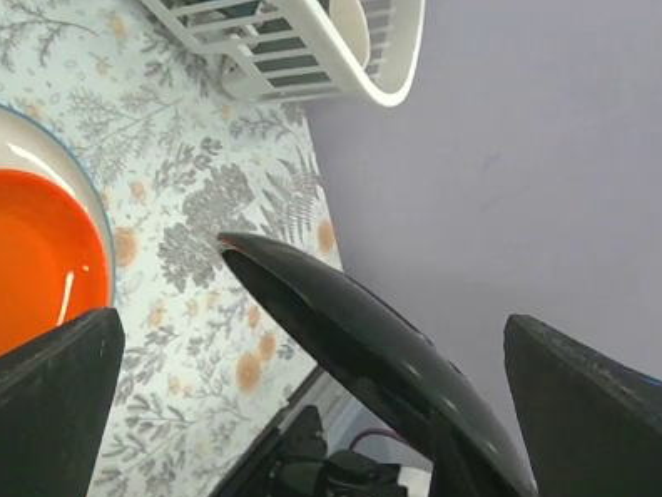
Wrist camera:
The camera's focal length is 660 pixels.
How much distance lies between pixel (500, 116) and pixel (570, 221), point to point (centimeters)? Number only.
13.9

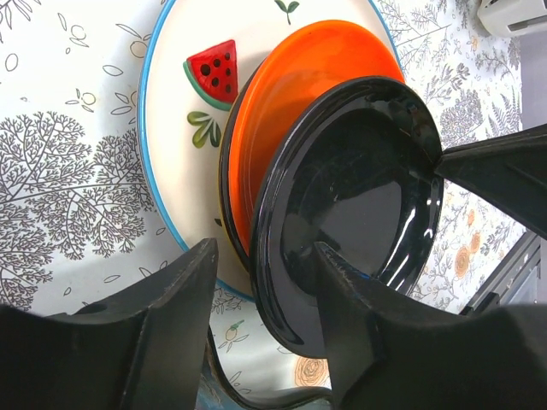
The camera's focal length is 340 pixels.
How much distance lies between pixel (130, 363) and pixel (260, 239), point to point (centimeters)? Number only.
7.8

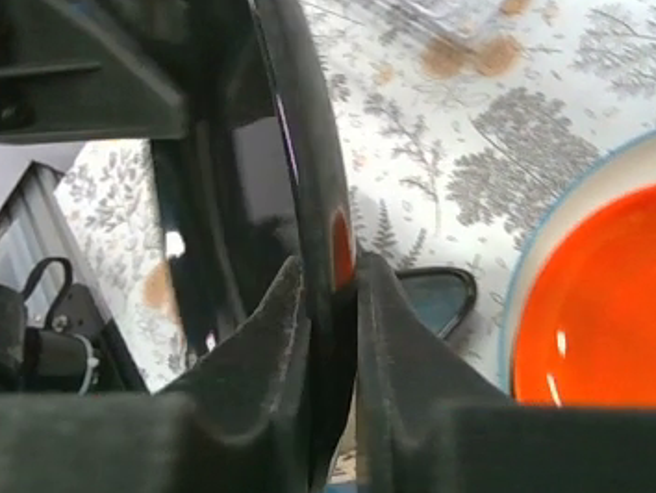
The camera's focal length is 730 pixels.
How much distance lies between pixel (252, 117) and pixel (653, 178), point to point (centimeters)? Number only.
21.9

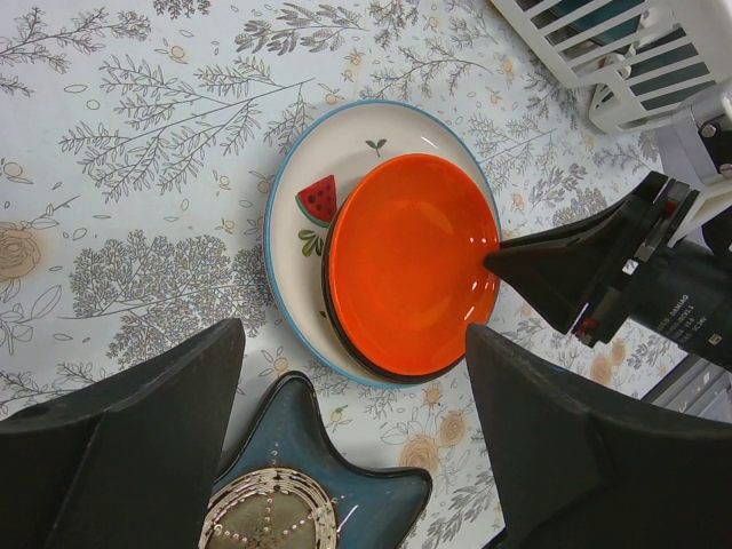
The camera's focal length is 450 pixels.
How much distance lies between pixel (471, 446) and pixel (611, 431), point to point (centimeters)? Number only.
35.3

